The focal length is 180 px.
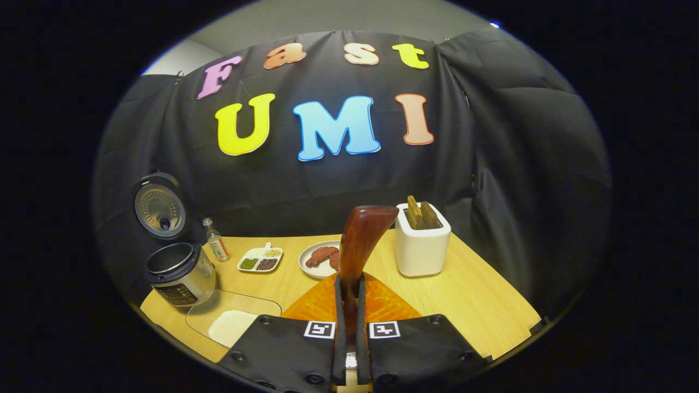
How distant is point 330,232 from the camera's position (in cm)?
83.9

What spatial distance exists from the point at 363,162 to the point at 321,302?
2.410 feet

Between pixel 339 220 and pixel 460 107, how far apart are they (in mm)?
949

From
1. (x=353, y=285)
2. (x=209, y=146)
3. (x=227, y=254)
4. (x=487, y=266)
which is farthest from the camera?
(x=209, y=146)

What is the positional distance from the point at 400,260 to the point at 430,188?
0.550m

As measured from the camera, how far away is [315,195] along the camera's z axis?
78.9 cm

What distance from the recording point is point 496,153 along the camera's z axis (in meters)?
0.580

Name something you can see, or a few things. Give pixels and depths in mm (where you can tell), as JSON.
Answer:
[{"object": "divided dish", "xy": [261, 261], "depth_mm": 532}, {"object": "rice cooker", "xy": [177, 270]}, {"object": "wooden spoon", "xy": [360, 240], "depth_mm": 102}, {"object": "small bottle", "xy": [217, 246], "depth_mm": 494}, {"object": "white toaster", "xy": [422, 249], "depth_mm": 365}, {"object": "counter", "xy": [491, 294]}]

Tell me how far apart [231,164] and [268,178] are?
0.225 meters

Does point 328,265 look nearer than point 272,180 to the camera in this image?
Yes

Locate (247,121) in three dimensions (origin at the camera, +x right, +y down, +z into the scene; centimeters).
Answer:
(-51.2, -43.5, 66.2)

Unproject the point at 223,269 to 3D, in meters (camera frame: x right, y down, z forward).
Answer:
(-0.479, 0.297, 0.471)

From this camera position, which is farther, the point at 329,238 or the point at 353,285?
the point at 329,238

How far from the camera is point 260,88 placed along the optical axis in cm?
62.9

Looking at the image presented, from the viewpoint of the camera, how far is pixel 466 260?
417 mm

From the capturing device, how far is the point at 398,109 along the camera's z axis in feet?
2.385

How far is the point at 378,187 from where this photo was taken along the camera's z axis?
0.805 m

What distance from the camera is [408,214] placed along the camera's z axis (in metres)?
0.456
